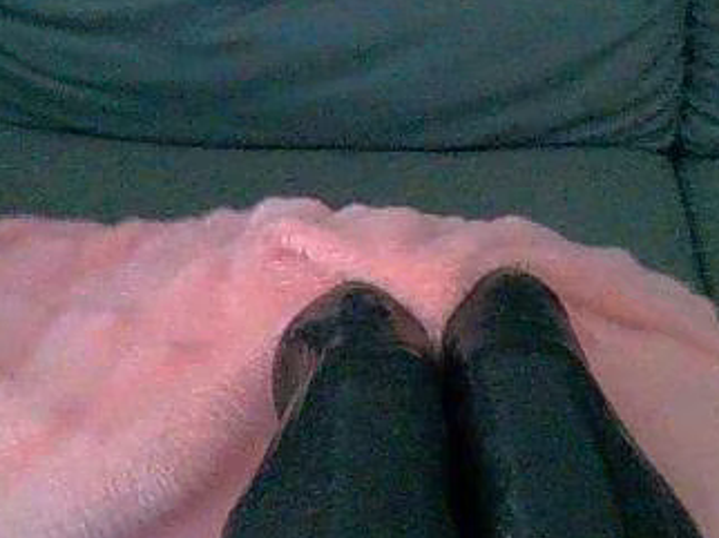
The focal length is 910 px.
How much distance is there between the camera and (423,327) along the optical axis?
0.096 meters

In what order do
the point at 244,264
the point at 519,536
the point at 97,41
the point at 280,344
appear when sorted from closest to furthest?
the point at 519,536 → the point at 280,344 → the point at 244,264 → the point at 97,41

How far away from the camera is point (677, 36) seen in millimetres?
497

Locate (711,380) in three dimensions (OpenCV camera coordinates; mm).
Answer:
(47, 15, 121)

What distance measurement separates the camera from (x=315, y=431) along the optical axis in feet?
0.221

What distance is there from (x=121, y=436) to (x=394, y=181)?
1.301 feet

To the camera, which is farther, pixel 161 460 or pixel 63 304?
pixel 63 304

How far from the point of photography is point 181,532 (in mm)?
92

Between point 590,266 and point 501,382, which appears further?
point 590,266

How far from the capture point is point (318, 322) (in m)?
0.089

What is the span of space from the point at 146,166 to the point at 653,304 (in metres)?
0.421

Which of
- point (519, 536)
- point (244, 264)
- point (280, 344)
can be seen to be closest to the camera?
point (519, 536)

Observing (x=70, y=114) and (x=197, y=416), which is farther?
(x=70, y=114)

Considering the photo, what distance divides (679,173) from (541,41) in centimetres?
10.9

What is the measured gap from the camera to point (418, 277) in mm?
103

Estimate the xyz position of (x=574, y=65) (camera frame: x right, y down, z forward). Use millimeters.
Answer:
(119, -112, 495)

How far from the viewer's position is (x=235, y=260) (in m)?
0.128

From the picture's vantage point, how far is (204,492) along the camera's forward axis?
94 mm

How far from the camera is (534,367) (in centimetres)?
7.3

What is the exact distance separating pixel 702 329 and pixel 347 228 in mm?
58

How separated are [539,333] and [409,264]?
0.030 meters

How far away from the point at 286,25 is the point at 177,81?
0.238 ft

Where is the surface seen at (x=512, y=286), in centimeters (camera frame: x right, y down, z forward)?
(1.6, 0.2, 9.3)
